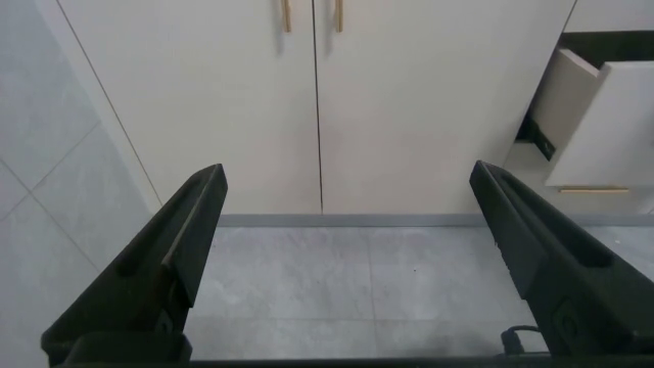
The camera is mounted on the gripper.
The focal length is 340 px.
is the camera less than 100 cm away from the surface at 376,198 Yes.
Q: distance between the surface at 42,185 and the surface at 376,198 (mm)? 662 mm.
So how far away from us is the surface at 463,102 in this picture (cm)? 63.3 cm.
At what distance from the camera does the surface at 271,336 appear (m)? 0.748 m.
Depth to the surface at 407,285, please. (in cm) 83.5 cm.
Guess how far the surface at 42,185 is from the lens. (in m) 0.542 m.
